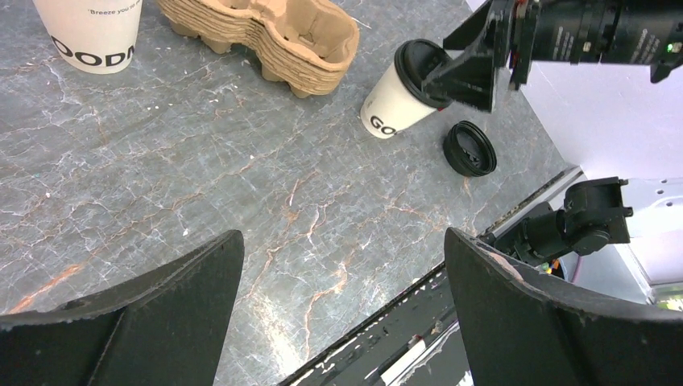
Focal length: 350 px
1. How far forward must the end effector still travel before its fingertips draw level with the white paper cup near <397, 104>? (Unit: inches)
Approximately 10.5 inches
2. How much left-right adjustment before the fingers are lined up with the white paper cup near <397, 104>? (Unit: inches)
Right by 2.5 inches
